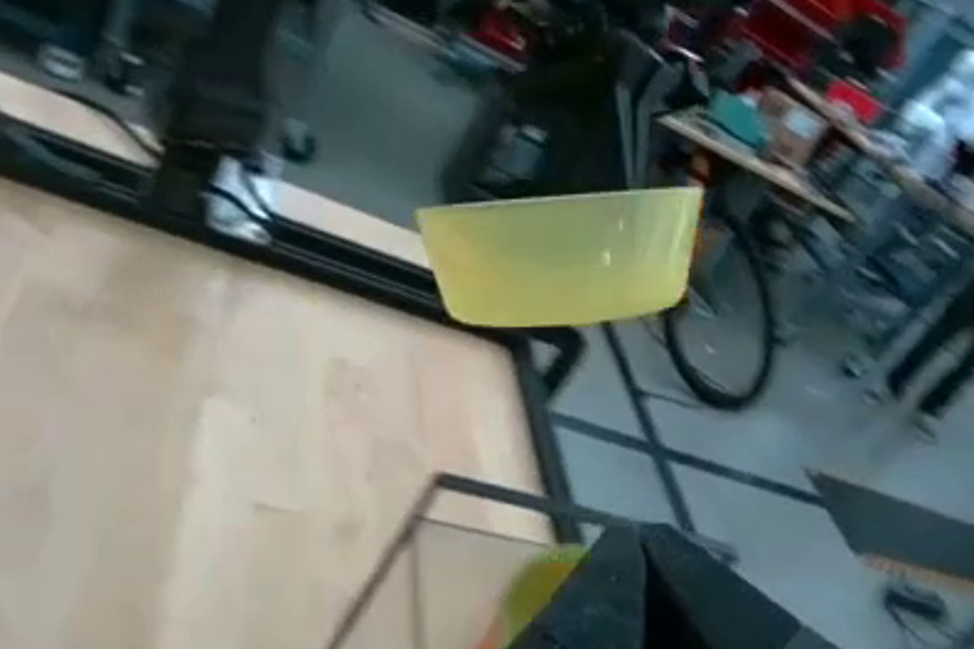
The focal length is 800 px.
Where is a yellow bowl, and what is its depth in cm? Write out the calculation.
Position in the image: (542, 259)
Edge pixels: (557, 199), (567, 324)
Size in pixels = sqrt((567 - 557)**2 + (324 - 199)**2) = 125 px
True size ~ 4.2 cm
Depth = focal length * true size / size in pixels = 800 * 4.2 / 125 = 26.9 cm
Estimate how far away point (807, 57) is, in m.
4.23
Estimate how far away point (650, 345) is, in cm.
321.6
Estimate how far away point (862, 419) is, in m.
3.79
